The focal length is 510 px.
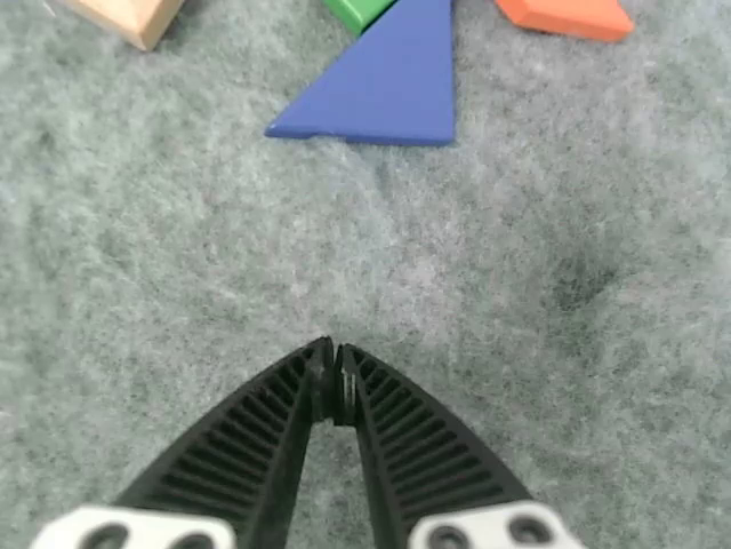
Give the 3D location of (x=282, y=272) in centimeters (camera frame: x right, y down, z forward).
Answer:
(-2.4, -0.1, 13.2)

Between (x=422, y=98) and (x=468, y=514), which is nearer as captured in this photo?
(x=468, y=514)

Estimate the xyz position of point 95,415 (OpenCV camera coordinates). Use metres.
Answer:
(-0.067, 0.033, 0.123)

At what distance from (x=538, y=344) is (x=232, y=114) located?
0.103m

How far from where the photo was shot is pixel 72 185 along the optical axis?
0.124 m

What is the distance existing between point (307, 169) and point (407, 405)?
67 mm

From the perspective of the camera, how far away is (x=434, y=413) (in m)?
0.099

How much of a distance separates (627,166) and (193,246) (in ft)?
0.409

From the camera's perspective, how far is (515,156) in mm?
146

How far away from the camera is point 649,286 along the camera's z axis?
15.1cm

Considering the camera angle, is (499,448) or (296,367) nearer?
(296,367)

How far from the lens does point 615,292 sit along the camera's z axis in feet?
0.490

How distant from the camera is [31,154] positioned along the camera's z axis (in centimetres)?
12.2

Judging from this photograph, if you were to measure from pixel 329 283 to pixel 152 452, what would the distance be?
59 millimetres

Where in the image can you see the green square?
[356,13]

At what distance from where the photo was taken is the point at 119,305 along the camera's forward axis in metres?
0.125

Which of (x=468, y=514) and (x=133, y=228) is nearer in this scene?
(x=468, y=514)

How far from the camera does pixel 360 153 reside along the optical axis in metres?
0.137
